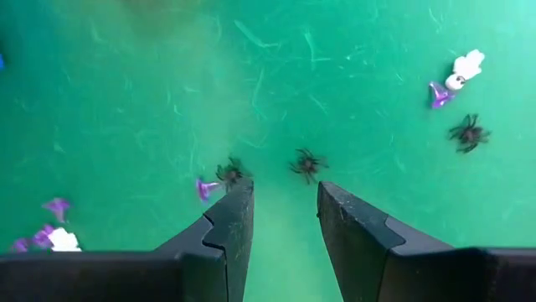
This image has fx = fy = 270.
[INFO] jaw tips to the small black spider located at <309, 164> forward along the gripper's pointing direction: 0.131 m
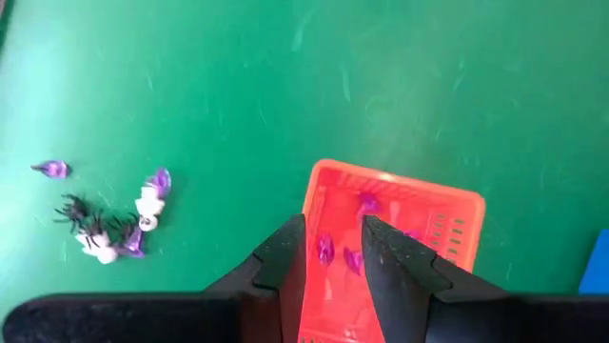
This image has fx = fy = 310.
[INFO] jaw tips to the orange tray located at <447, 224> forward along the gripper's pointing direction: 0.104 m
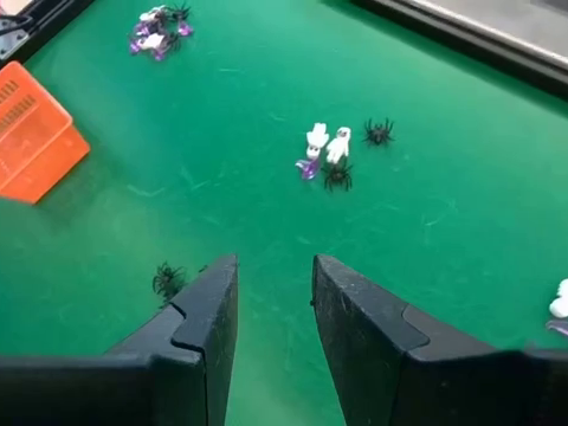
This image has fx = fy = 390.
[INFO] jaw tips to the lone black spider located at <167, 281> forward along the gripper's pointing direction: 0.214 m
